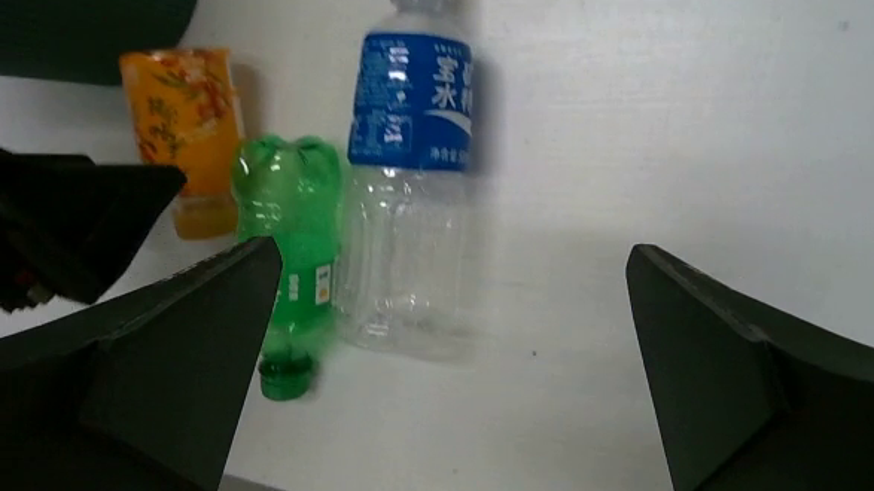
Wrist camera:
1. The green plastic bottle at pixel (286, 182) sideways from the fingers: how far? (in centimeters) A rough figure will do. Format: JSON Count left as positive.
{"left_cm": 10}
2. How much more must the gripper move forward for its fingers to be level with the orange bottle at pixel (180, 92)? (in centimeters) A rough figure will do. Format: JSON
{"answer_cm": 18}
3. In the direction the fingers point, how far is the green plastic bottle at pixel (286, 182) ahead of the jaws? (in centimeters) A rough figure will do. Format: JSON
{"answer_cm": 13}
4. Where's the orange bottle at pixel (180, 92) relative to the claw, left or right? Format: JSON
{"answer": "left"}
